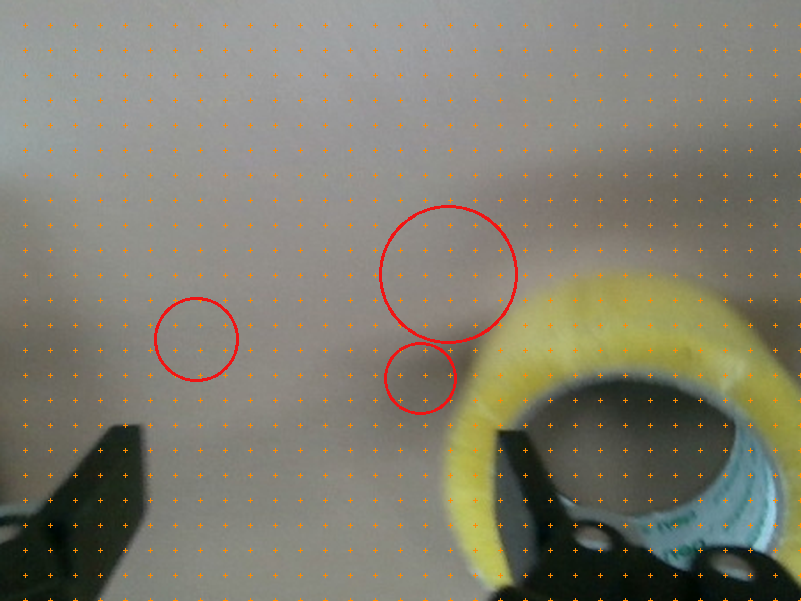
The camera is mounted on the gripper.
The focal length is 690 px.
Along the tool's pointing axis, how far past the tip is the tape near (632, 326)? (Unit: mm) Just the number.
18
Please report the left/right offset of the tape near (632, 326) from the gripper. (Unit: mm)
right: 80
